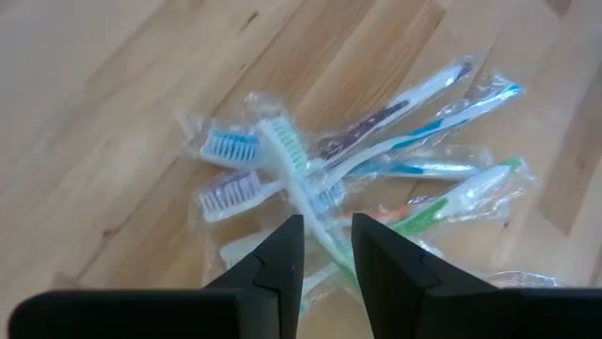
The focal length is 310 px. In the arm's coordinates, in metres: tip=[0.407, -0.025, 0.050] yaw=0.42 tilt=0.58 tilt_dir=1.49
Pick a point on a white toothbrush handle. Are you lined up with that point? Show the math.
White toothbrush handle: at (310, 212)
Spot straight below the gripper: (289, 223)
Error right in the image: about 0.008 m
Error up in the image: about 0.006 m
Image right, in the arm's axes = (cos(yaw), sin(yaw)) = (cos(0.42), sin(0.42)) = (0.913, 0.408)
Image up, in the arm's axes = (-sin(yaw), cos(yaw)) = (-0.408, 0.913)
Move = error right * image right + error up * image up = 0.008 * (0.913, 0.408) + 0.006 * (-0.408, 0.913) = (0.005, 0.009) m
Goal = tip + move = (0.407, -0.025) + (0.005, 0.009) = (0.412, -0.016) m
Length of the move = sqrt(0.005^2 + 0.009^2) = 0.010 m
Lined up (within 0.02 m)? 0.010 < 0.02, so yes
